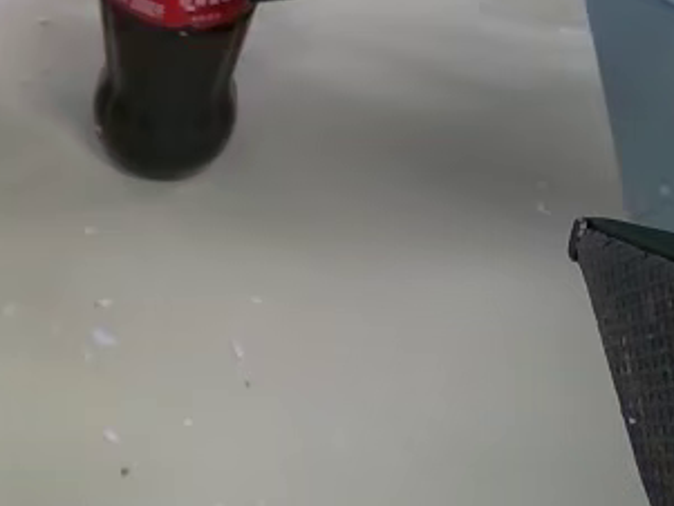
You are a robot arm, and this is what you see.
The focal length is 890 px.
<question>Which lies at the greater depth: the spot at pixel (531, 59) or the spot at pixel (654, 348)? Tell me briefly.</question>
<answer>The more distant is the spot at pixel (531, 59).</answer>
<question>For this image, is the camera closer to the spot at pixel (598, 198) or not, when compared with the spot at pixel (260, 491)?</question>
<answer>no</answer>
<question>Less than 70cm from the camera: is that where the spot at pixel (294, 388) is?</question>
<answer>yes</answer>
